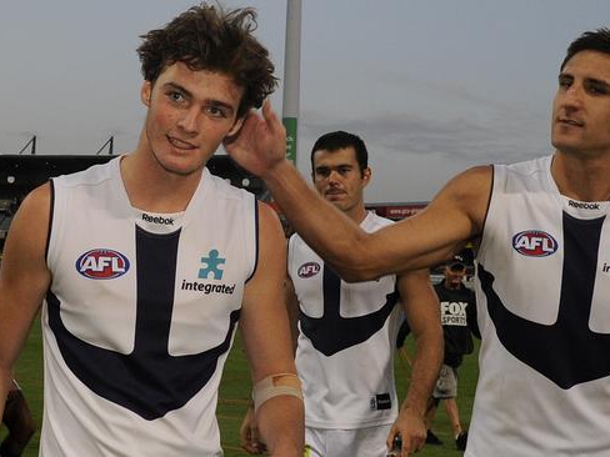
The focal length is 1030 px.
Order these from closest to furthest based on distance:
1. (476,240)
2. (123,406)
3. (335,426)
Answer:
(123,406)
(476,240)
(335,426)

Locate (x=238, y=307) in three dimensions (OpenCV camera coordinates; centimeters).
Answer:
(-24, 28, 369)

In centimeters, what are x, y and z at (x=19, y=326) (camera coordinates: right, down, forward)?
(-94, 32, 344)

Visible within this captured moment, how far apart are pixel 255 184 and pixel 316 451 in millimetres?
62745

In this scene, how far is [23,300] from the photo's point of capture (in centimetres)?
343

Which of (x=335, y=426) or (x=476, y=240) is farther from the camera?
(x=335, y=426)

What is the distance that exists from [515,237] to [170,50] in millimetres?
1483

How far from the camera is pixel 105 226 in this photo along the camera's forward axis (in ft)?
11.8

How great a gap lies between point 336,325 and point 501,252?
2.77 m

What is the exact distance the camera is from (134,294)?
3.58m

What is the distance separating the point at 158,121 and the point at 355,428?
3471mm

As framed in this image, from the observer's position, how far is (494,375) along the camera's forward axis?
3.98 metres

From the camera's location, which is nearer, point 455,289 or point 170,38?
point 170,38

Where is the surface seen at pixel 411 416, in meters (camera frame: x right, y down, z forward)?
(0.61, 1.07, 5.87)

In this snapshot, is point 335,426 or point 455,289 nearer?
point 335,426

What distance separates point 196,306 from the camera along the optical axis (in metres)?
3.61

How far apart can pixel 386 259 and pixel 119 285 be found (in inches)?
39.1

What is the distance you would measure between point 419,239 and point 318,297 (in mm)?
2851

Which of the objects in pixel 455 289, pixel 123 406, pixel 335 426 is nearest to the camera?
pixel 123 406

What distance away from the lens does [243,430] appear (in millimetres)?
5969

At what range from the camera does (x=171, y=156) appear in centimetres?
353

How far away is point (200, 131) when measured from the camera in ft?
11.6

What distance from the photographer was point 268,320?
3688 millimetres
